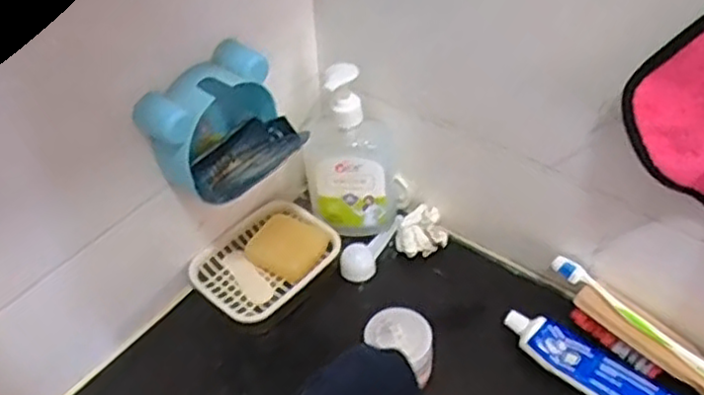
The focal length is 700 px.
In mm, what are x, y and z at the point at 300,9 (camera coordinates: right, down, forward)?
(-50, -183, 677)

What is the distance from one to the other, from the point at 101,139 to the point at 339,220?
0.251 meters

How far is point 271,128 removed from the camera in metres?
0.636

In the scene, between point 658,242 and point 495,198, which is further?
point 495,198

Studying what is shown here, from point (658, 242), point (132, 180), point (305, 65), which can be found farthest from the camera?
point (305, 65)

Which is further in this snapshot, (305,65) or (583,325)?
(305,65)

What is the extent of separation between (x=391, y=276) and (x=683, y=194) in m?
0.295

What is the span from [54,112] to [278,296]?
26.1 cm

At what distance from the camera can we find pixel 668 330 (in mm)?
605

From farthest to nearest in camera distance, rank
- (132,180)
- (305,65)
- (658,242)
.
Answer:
1. (305,65)
2. (132,180)
3. (658,242)

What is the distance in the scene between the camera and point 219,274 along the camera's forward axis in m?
0.690

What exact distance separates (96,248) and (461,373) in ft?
1.181

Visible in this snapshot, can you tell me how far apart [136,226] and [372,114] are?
25.6 centimetres

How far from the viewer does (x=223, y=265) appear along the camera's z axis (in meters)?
0.697

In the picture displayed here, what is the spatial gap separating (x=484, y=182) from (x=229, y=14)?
0.290 m

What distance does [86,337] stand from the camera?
2.050 ft

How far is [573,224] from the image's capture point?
2.064 feet

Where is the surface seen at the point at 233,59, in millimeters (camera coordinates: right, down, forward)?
(-99, -115, 585)

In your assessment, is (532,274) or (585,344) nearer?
(585,344)

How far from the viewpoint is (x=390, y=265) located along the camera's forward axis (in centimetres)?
71.5

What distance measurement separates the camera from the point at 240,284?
26.87 inches

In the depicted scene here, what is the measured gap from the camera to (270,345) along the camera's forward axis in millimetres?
691

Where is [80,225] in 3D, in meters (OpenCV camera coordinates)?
(-0.240, 0.025, 0.617)
